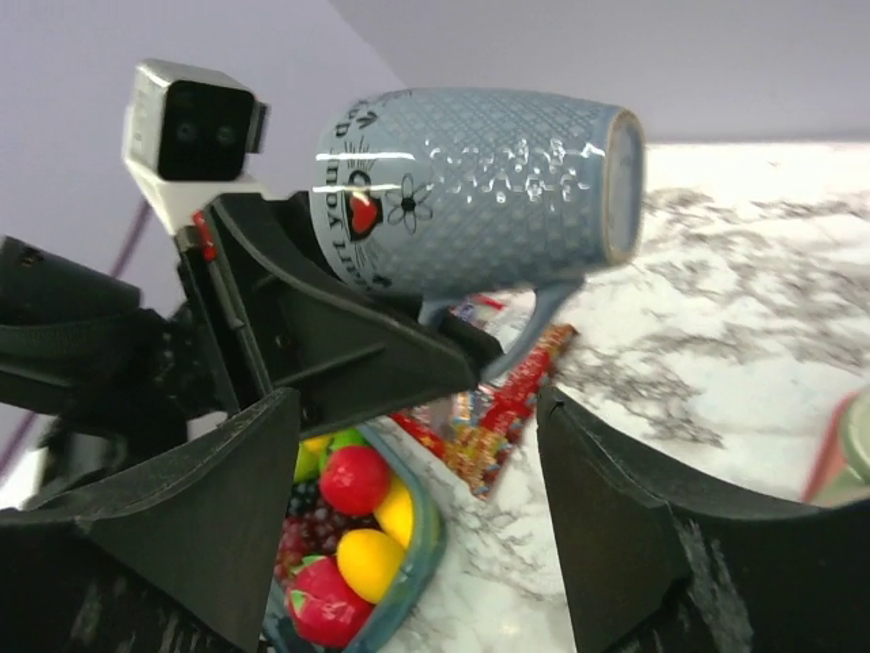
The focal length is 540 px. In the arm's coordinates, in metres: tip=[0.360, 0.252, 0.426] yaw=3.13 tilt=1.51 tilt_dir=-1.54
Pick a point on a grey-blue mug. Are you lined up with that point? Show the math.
Grey-blue mug: at (454, 193)
Going straight down, the gripper lands at: (742, 596)
Offset right in the picture ≈ 0.029 m (as if seen from straight overhead; perspective puts the point's pixel left of the landing spot)
Offset up in the picture ≈ 0.045 m
Picture right, in the arm's axes = (cos(yaw), sin(yaw)) = (cos(3.13), sin(3.13)) = (-1.000, 0.012)
Picture up, in the arm's axes = (-sin(yaw), cos(yaw)) = (-0.012, -1.000)
Move = offset right × picture right + offset up × picture up = 0.029 × (-1.000, 0.012) + 0.045 × (-0.012, -1.000) = (-0.030, -0.045) m
Target = tip + move = (0.360, 0.252) + (-0.030, -0.045) = (0.330, 0.207) m
Length of the move = √((-0.030)² + (-0.045)²) = 0.054 m
Lined up (within 0.02 m)? 0.054 ≥ 0.02, so no
